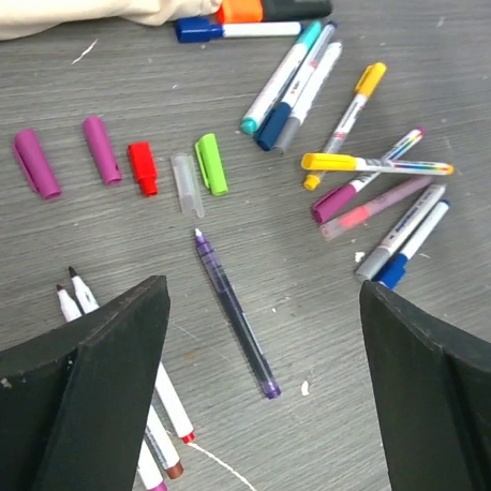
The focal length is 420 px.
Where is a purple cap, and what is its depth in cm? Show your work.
Location: (36, 162)
Edges: (19, 131), (50, 197)
Apparent size = √((50 - 19)² + (197 - 131)²) = 73 px
True size ≈ 4.2 cm
Depth = focal length · true size / apparent size = 420 · 4.2 / 73 = 24.2 cm
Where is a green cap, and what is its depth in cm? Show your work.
Location: (210, 162)
Edges: (203, 135), (217, 195)
Apparent size = √((217 - 203)² + (195 - 135)²) = 62 px
True size ≈ 4.2 cm
Depth = focal length · true size / apparent size = 420 · 4.2 / 62 = 28.5 cm
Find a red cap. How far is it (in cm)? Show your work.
Location: (142, 167)
Edges: (136, 143), (151, 195)
Apparent size = √((151 - 136)² + (195 - 143)²) = 54 px
True size ≈ 3.5 cm
Depth = focal length · true size / apparent size = 420 · 3.5 / 54 = 27.2 cm
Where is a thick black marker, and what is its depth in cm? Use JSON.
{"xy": [274, 3], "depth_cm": 32.6}
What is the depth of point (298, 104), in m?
0.322
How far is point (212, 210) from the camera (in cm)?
28.8
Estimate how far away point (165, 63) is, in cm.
29.7
